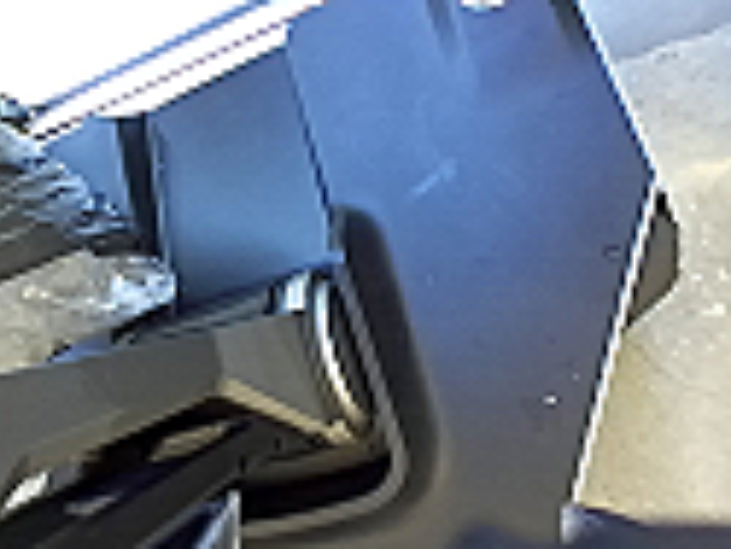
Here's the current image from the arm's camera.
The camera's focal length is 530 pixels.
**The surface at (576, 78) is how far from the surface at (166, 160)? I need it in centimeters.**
It's about 39.8 cm.

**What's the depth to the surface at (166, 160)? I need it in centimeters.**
It's roughly 55.3 cm from the lens.

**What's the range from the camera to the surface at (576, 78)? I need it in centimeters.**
Roughly 39.6 cm.

